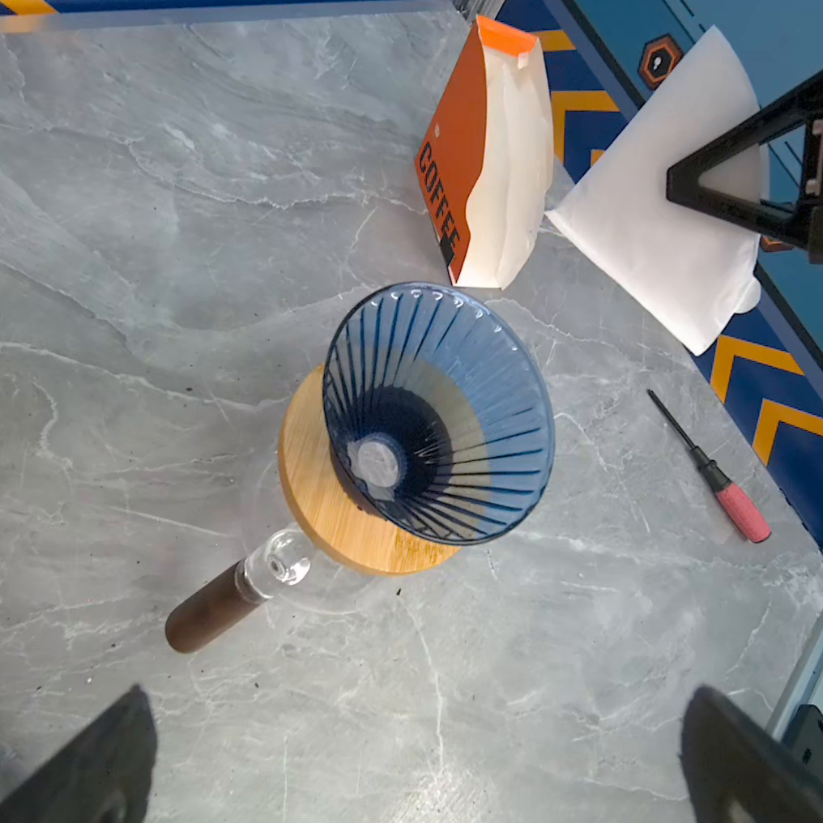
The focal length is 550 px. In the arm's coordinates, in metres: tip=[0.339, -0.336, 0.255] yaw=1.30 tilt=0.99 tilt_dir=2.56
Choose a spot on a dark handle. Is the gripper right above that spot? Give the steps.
Dark handle: pixel (212, 611)
Spot straight below the gripper: (223, 705)
Gap right in the picture: about -0.018 m
Gap up in the picture: about 0.035 m
Picture right, in the arm's axes = (cos(yaw), sin(yaw)) = (cos(1.30), sin(1.30)) = (0.267, 0.964)
Picture up, in the arm's axes = (-sin(yaw), cos(yaw)) = (-0.964, 0.267)
Move = gap right * picture right + gap up * picture up = -0.018 * (0.267, 0.964) + 0.035 * (-0.964, 0.267) = (-0.039, -0.008) m
Target = tip + move = (0.339, -0.336) + (-0.039, -0.008) = (0.300, -0.344) m
Length of the move = sqrt((-0.039)^2 + (-0.008)^2) = 0.040 m
Lined up (within 0.02 m)? 0.040 >= 0.02, so no
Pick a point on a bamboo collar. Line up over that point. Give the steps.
Bamboo collar: pixel (338, 513)
Spot straight below the gripper: (223, 705)
Gap right in the picture: about 0.020 m
Gap up in the picture: about 0.067 m
Picture right, in the arm's axes = (cos(yaw), sin(yaw)) = (cos(1.30), sin(1.30)) = (0.267, 0.964)
Picture up, in the arm's axes = (-sin(yaw), cos(yaw)) = (-0.964, 0.267)
Move = gap right * picture right + gap up * picture up = 0.020 * (0.267, 0.964) + 0.067 * (-0.964, 0.267) = (-0.059, 0.037) m
Target = tip + move = (0.339, -0.336) + (-0.059, 0.037) = (0.280, -0.299) m
Length of the move = sqrt((-0.059)^2 + 0.037^2) = 0.070 m
Lined up already (within 0.02 m)? 0.070 >= 0.02, so no
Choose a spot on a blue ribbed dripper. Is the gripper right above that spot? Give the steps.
Blue ribbed dripper: pixel (439, 414)
Spot straight below the gripper: (223, 705)
Gap right in the picture: about 0.061 m
Gap up in the picture: about 0.112 m
Picture right, in the arm's axes = (cos(yaw), sin(yaw)) = (cos(1.30), sin(1.30)) = (0.267, 0.964)
Picture up, in the arm's axes = (-sin(yaw), cos(yaw)) = (-0.964, 0.267)
Move = gap right * picture right + gap up * picture up = 0.061 * (0.267, 0.964) + 0.112 * (-0.964, 0.267) = (-0.092, 0.089) m
Target = tip + move = (0.339, -0.336) + (-0.092, 0.089) = (0.247, -0.247) m
Length of the move = sqrt((-0.092)^2 + 0.089^2) = 0.128 m
Lined up (within 0.02 m)? 0.128 >= 0.02, so no
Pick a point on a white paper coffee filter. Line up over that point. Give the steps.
White paper coffee filter: pixel (650, 219)
Spot straight below the gripper: (223, 705)
Gap right in the picture: about 0.158 m
Gap up in the picture: about 0.212 m
Picture right, in the arm's axes = (cos(yaw), sin(yaw)) = (cos(1.30), sin(1.30)) = (0.267, 0.964)
Picture up, in the arm's axes = (-sin(yaw), cos(yaw)) = (-0.964, 0.267)
Move = gap right * picture right + gap up * picture up = 0.158 * (0.267, 0.964) + 0.212 * (-0.964, 0.267) = (-0.162, 0.209) m
Target = tip + move = (0.339, -0.336) + (-0.162, 0.209) = (0.177, -0.127) m
Length of the move = sqrt((-0.162)^2 + 0.209^2) = 0.264 m
Lined up already (within 0.02 m)? 0.264 >= 0.02, so no
